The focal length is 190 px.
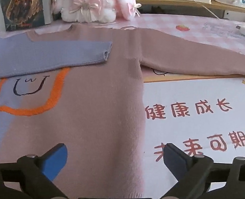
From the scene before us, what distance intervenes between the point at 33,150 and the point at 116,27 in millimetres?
369

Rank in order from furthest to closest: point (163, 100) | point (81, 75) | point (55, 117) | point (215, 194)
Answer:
1. point (81, 75)
2. point (163, 100)
3. point (55, 117)
4. point (215, 194)

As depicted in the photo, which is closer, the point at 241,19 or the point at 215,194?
the point at 215,194

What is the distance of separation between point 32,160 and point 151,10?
64.2 centimetres

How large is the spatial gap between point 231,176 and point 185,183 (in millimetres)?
23

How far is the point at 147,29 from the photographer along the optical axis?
41.6 cm

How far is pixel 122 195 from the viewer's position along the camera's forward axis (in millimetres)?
167

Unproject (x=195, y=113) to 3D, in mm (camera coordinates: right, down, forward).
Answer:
(103, 20, 253)

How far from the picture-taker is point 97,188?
0.561 feet

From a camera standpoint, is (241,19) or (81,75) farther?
(241,19)

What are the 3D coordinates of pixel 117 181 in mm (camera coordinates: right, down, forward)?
(-5, 82, 178)

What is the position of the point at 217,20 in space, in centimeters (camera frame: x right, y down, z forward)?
(31.3, -25.6, 52.3)

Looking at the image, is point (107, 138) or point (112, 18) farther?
point (112, 18)

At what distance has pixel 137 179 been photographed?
0.18 m

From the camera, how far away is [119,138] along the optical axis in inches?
8.51

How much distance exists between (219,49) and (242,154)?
0.26 m

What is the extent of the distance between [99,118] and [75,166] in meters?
0.07

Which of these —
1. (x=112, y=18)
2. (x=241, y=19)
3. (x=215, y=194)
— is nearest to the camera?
(x=215, y=194)

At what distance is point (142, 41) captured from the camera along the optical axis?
0.38 meters

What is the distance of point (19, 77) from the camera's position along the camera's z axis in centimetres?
31.2

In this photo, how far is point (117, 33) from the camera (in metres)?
0.41

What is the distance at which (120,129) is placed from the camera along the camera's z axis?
22.6cm

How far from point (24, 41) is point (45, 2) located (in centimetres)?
14.7
